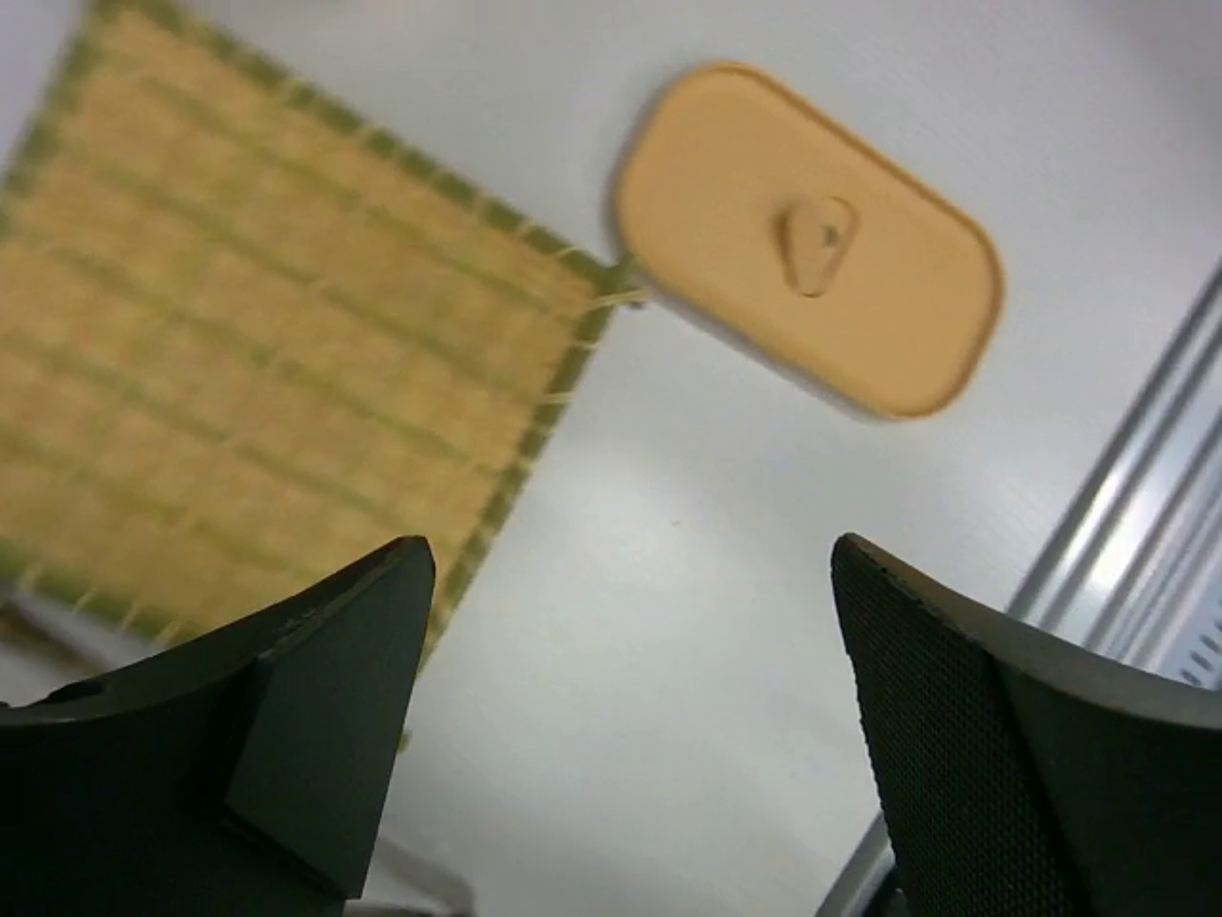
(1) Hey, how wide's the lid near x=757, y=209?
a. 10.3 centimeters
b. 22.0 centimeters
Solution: a
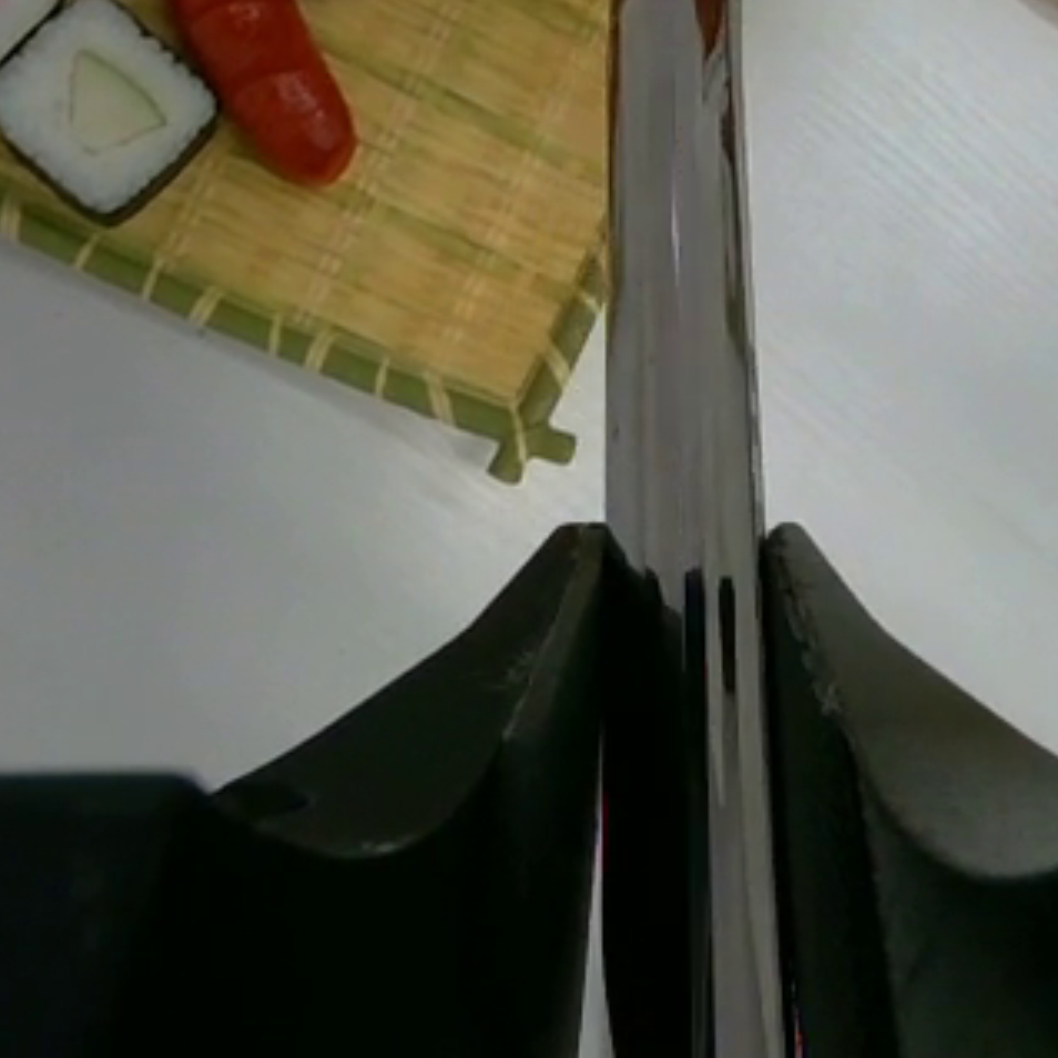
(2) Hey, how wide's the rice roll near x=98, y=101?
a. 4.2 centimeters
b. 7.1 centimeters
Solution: a
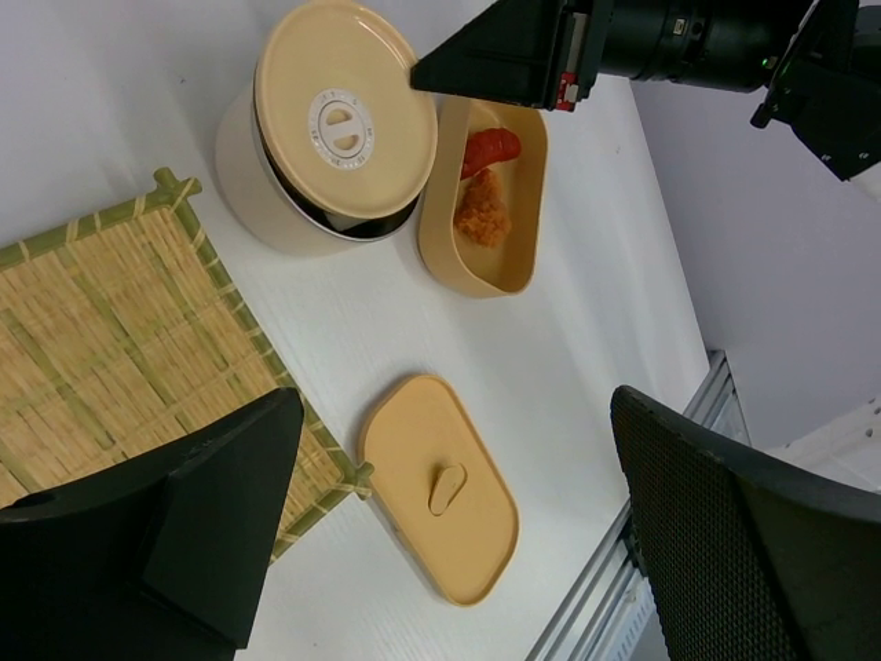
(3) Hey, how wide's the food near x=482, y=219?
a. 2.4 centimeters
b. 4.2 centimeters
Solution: b
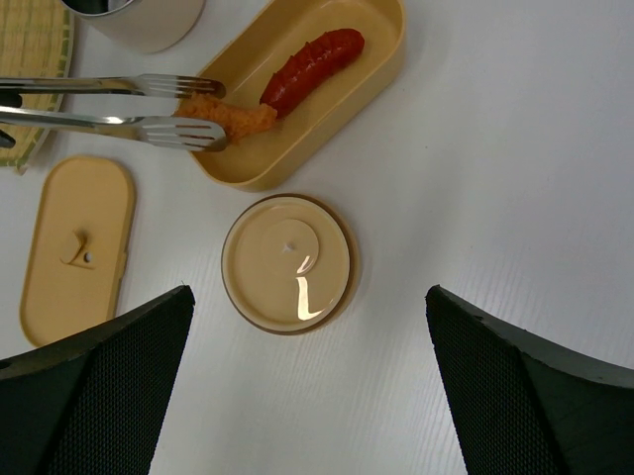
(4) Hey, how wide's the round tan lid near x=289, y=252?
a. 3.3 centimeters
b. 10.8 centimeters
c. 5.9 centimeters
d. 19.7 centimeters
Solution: b
